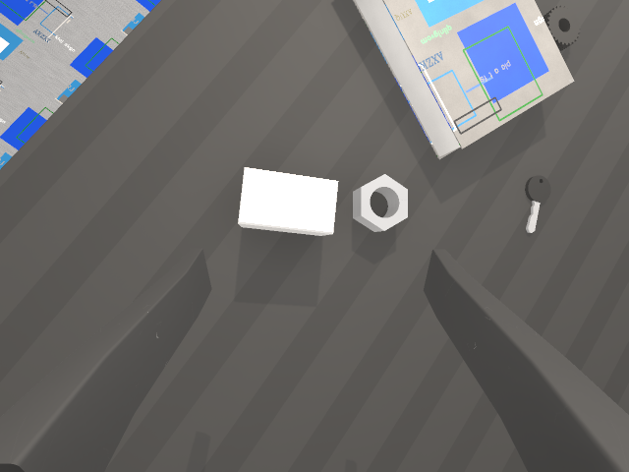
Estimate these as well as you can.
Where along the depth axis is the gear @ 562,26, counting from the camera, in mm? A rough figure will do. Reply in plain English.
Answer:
The gear @ 562,26 sits 280 mm from the camera.
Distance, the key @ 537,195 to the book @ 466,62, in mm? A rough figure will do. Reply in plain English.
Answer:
Measured point to point, the key @ 537,195 and the book @ 466,62 are 139 mm apart.
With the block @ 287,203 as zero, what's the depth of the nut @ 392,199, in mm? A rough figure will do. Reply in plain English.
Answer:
Measured from the camera, the nut @ 392,199 sits behind the block @ 287,203 by 48 mm.
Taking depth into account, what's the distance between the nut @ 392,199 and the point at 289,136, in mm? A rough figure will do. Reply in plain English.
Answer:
distance from the nut @ 392,199 to the point at 289,136 is roughly 98 mm
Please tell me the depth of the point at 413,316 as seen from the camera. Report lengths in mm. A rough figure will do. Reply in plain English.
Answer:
The depth of the point at 413,316 is 248 mm.
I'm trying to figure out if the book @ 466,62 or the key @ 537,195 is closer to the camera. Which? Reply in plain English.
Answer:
Looking at the book @ 466,62 and the key @ 537,195, the camera sits closer to the book.
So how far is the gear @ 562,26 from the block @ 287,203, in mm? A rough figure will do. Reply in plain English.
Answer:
In the real scene, the gear @ 562,26 and the block @ 287,203 are separated by 327 mm, point to point.
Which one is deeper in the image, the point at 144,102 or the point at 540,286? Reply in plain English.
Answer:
Comparing how far the point at 540,286 and the point at 144,102 are from the camera, the farther is the point at 540,286.
